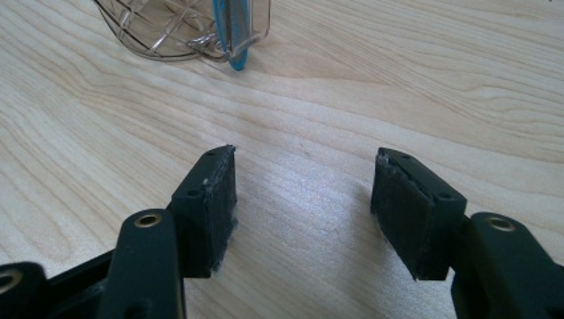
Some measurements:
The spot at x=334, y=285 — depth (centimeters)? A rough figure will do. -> Somewhere near 9 cm.
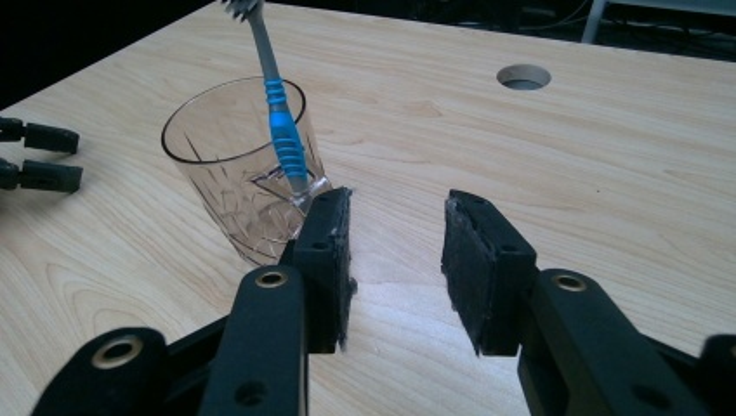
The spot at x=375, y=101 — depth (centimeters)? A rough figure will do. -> Somewhere near 37 cm.
